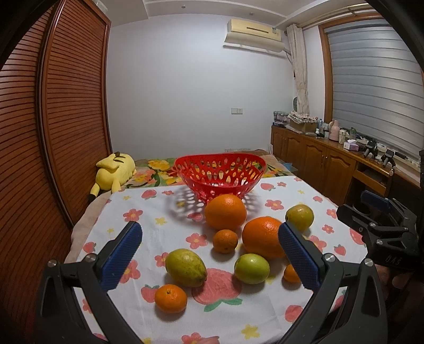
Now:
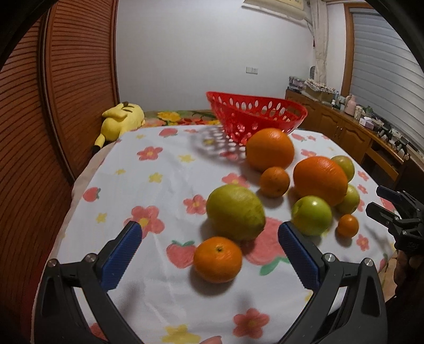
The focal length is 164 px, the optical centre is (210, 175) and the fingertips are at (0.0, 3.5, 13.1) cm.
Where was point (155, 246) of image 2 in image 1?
[133, 287]
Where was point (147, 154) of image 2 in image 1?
[131, 216]
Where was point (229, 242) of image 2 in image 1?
[177, 288]
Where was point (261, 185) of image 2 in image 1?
[214, 244]
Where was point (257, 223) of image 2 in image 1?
[197, 276]
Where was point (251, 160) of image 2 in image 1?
[209, 222]
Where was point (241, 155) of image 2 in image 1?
[205, 216]
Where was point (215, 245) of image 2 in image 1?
[166, 289]
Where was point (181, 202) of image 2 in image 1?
[153, 257]
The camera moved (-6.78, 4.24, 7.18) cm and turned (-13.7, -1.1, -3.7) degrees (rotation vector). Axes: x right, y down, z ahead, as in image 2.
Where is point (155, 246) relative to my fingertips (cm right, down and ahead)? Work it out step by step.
Same point in image 1: (133, 287)
Lens distortion: too large to triangulate
Depth by eye ≈ 16.3 cm
Right of the camera ≈ -6.2 cm
Down from the camera ≈ 7.9 cm
Offset = (right, down, depth) - fingertips = (-6.2, 7.9, 16.3) - (0.0, 3.5, 13.1) = (-6.2, 4.4, 3.2) cm
Between the fingers? no
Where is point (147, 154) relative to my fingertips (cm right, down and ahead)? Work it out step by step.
Same point in image 1: (131, 216)
Lens distortion: too large to triangulate
Depth by eye ≈ 31.0 cm
Right of the camera ≈ -12.8 cm
Down from the camera ≈ -4.2 cm
Offset = (right, down, depth) - fingertips = (-12.8, -4.2, 31.0) - (0.0, 3.5, 13.1) = (-12.8, -7.7, 17.9) cm
Between the fingers? no
